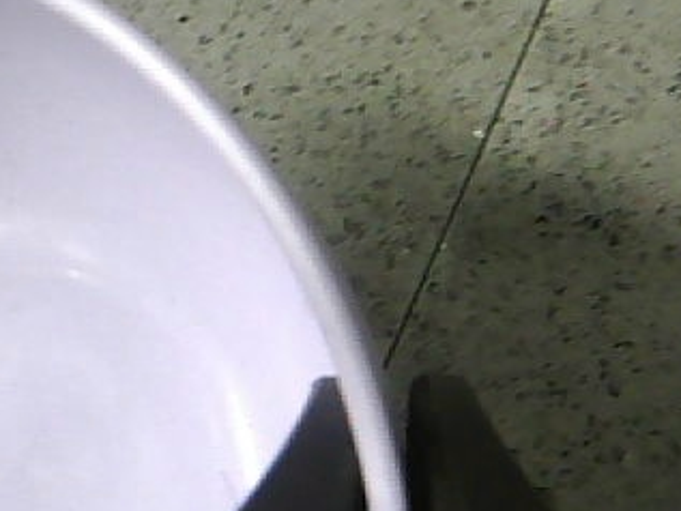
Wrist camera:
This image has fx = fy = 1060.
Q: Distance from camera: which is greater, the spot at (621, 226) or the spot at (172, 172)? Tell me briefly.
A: The spot at (621, 226) is more distant.
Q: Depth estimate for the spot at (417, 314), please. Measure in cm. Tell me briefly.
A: Roughly 24.1 cm.
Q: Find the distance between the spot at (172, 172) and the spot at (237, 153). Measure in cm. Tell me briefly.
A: 3.7 cm or so.
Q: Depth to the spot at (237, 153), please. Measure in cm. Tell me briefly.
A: Maybe 9.8 cm.
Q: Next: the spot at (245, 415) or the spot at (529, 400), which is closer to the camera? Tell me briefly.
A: Closer: the spot at (245, 415)
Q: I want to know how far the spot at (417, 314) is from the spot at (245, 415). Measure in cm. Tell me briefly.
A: I get 9.7 cm.
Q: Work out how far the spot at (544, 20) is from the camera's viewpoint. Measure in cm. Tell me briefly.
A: I'd say 24.5 cm.
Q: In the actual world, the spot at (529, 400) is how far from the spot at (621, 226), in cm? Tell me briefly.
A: About 4.3 cm.
